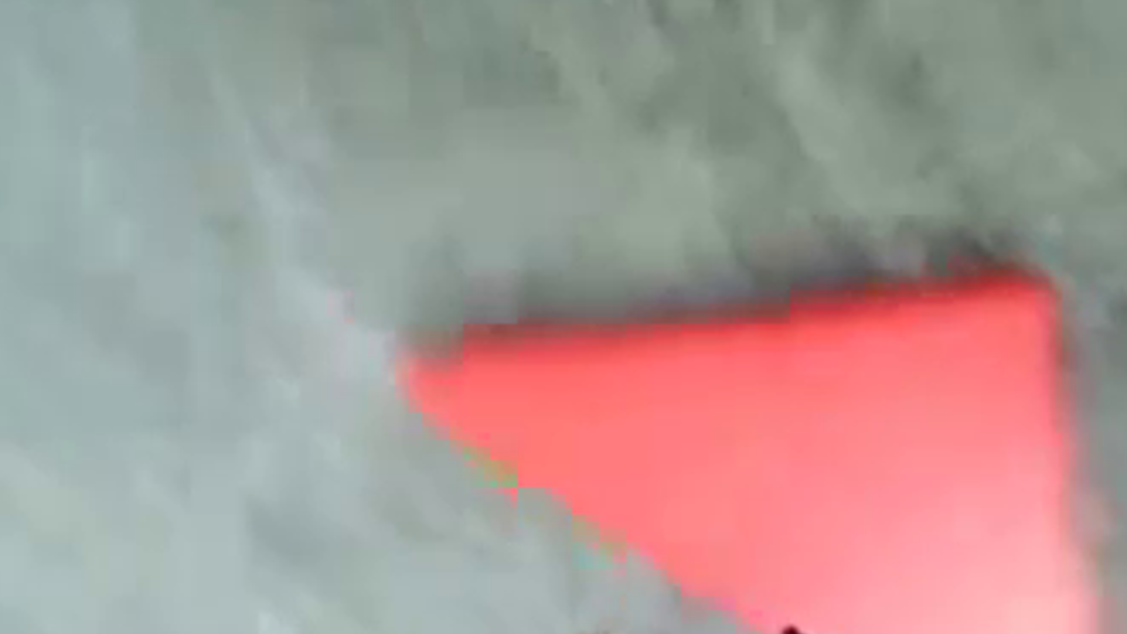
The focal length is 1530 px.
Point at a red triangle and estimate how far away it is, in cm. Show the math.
Pixel: (846, 468)
Opposite edges: (749, 622), (956, 285)
Size in pixels = √((956 - 749)² + (622 - 285)²) = 395 px
True size ≈ 4.5 cm
Distance = focal length · true size / size in pixels = 1530 · 4.5 / 395 = 17.4 cm
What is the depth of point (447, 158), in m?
0.16
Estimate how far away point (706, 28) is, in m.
0.15
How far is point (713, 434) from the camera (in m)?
0.17
